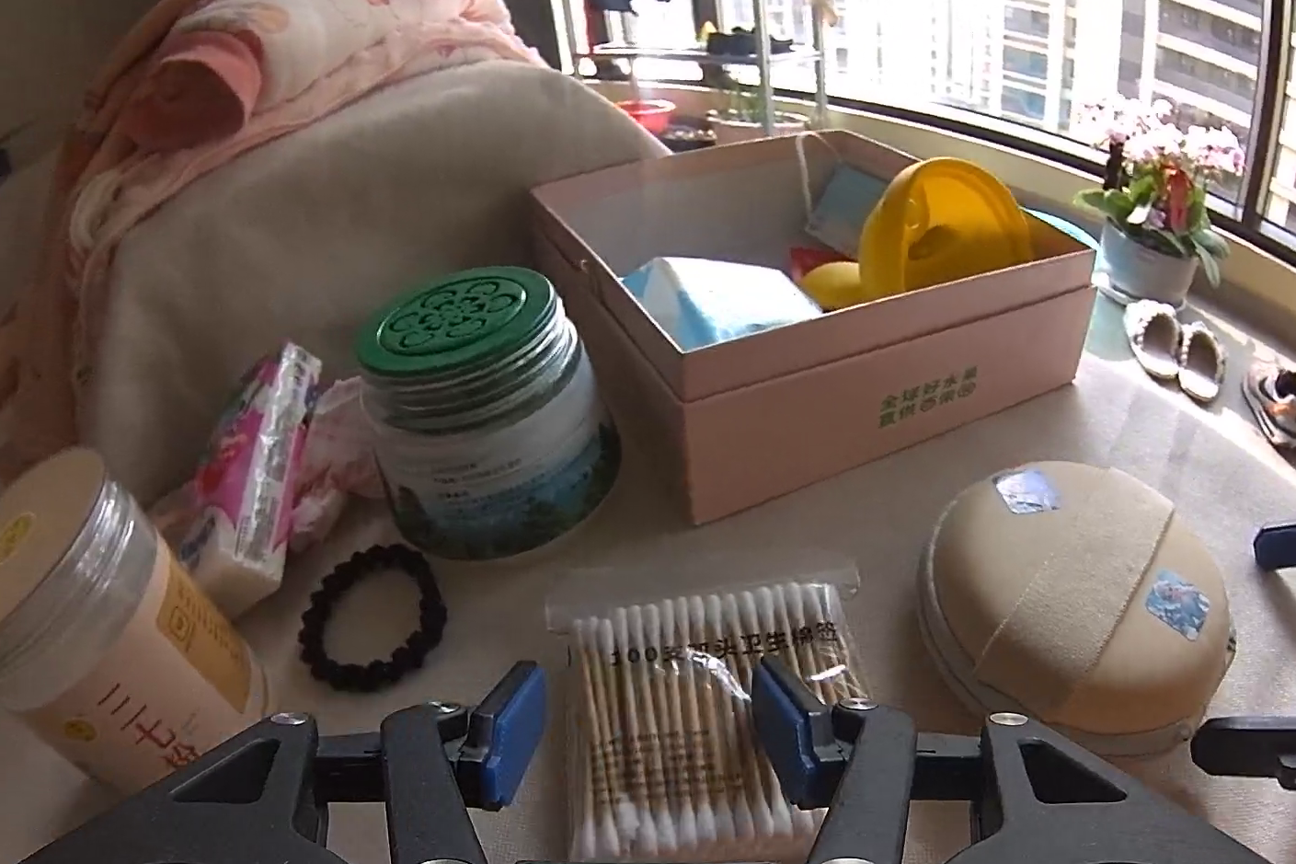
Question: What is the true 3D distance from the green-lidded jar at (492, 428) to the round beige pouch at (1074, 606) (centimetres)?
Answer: approx. 16.0 centimetres

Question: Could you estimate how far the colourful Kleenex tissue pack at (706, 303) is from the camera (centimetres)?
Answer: approx. 24.1 centimetres

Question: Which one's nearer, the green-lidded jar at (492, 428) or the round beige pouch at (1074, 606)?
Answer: the round beige pouch

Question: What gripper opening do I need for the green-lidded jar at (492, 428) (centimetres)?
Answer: approx. 6.9 centimetres

